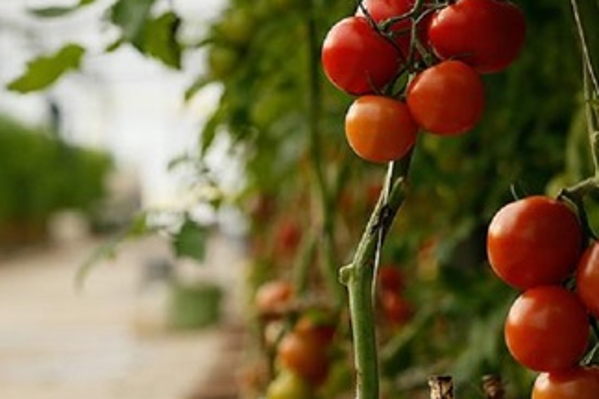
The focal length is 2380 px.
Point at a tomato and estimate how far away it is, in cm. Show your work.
Position in the image: (535, 242)
Edge pixels: (490, 265), (577, 220)
Size in pixels = sqrt((577 - 490)^2 + (265 - 220)^2) = 98 px
True size: about 4.3 cm
Depth = focal length * true size / size in pixels = 2380 * 4.3 / 98 = 104.4 cm
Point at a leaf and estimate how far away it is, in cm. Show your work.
Position in the image: (48, 69)
Edge pixels: (10, 89), (84, 48)
Size in pixels = sqrt((84 - 10)^2 + (89 - 48)^2) = 85 px
True size: about 5.8 cm
Depth = focal length * true size / size in pixels = 2380 * 5.8 / 85 = 162.4 cm
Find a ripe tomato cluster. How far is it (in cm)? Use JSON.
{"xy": [574, 322], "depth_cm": 104.3}
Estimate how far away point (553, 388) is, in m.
1.062
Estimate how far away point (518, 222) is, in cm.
103.4
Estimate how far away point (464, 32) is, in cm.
103.9
